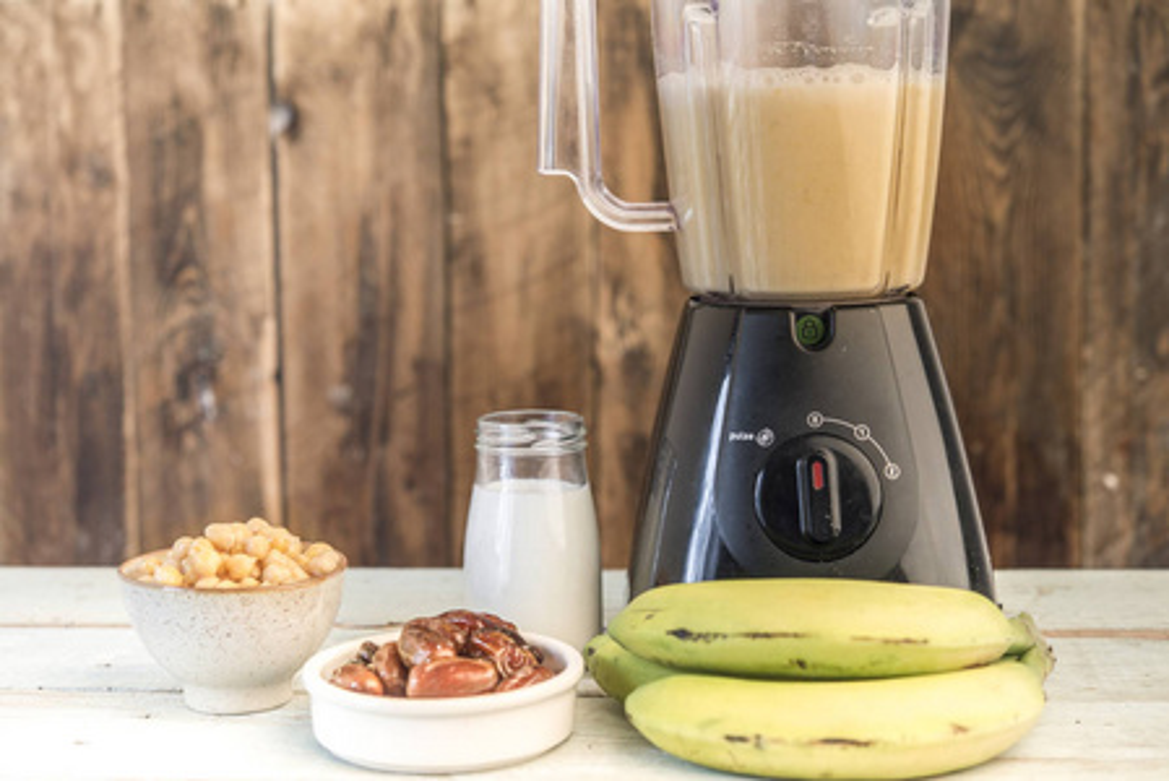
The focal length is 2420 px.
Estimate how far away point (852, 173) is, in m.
1.17
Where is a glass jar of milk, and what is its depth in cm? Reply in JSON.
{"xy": [535, 527], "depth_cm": 119.5}
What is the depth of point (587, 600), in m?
1.21
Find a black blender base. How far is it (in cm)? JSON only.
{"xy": [808, 451], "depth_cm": 113.6}
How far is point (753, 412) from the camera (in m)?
1.15
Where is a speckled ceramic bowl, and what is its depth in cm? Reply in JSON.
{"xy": [233, 636], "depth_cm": 110.4}
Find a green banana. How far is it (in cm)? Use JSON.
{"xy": [818, 626], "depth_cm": 106.1}
